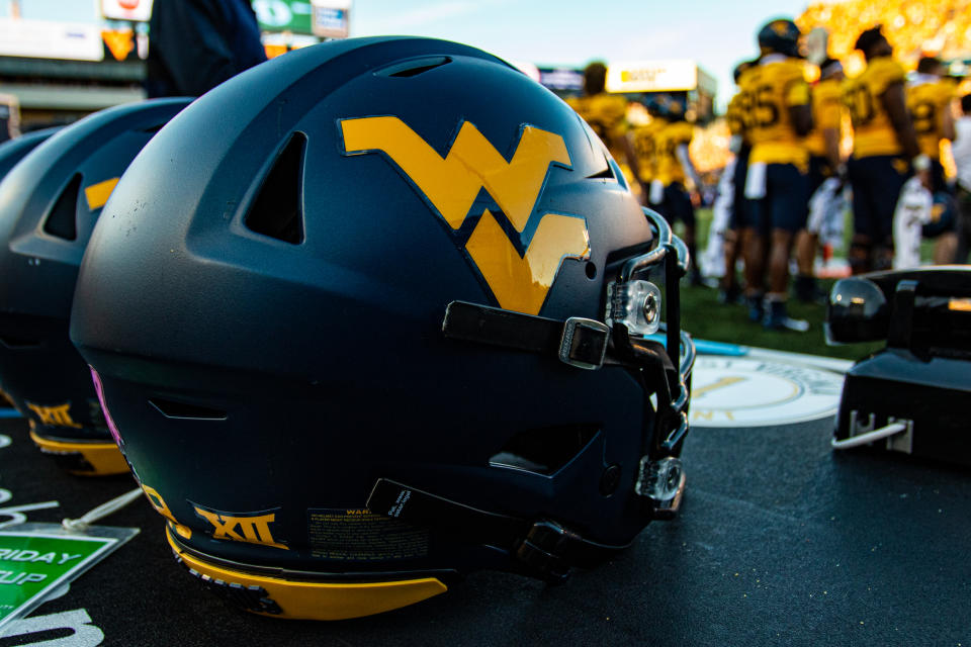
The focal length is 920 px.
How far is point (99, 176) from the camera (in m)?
0.61
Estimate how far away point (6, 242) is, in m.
0.60
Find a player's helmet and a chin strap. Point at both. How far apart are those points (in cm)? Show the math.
Player's helmet: at (384, 331), depth ≈ 40.4 cm
Chin strap: at (493, 531), depth ≈ 44.7 cm
Offset in the image plane ≈ 10.8 cm
Depth offset = 44.7 − 40.4 = 4.3 cm
Total distance = √(offset in the image plane² + depth offset²) = √(10.8² + 4.3²) = 11.6 cm
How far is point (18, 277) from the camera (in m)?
0.59
